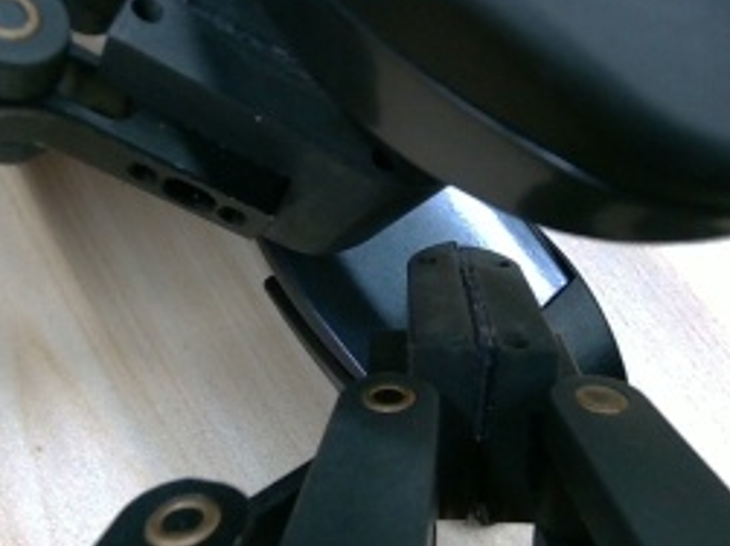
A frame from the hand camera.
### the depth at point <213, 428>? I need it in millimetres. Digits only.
123

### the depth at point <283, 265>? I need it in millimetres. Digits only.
117

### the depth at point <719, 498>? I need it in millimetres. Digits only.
59

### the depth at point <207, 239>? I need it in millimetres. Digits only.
138

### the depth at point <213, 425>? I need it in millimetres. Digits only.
123

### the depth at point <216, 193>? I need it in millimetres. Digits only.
64

